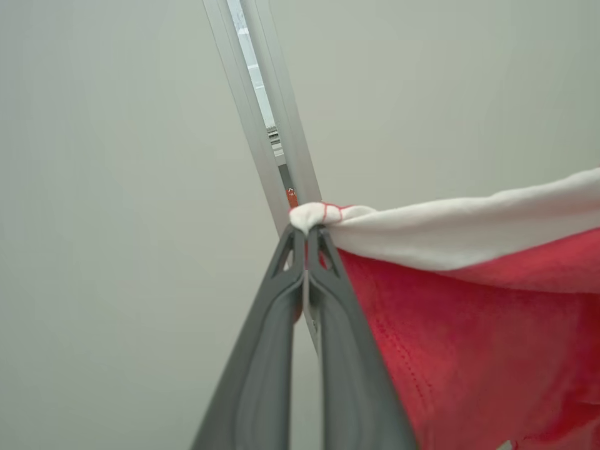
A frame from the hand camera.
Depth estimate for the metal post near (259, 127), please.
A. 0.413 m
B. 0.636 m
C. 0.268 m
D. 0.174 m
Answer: A
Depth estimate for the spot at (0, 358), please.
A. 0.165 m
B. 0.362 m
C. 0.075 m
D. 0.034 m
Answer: B
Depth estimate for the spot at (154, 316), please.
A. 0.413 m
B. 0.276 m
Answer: A
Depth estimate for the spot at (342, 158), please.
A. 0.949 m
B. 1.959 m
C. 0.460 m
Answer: C
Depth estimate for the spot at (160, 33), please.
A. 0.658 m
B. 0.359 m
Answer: B
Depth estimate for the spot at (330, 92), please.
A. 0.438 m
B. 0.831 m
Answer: A
